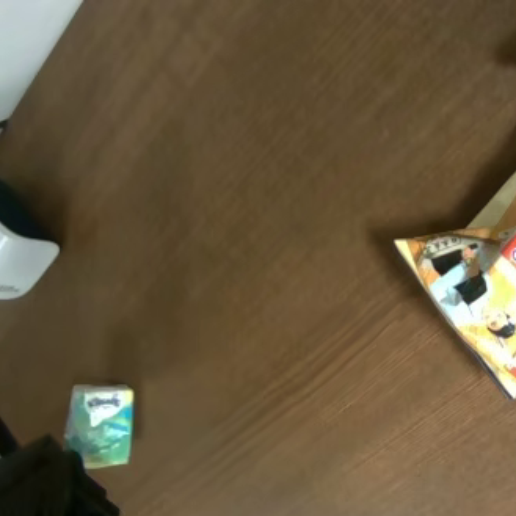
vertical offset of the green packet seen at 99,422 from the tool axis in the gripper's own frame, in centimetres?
down 25.1 cm
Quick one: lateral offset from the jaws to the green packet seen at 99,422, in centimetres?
left 20.2 cm
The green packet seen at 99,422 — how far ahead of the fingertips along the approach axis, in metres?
0.310 m
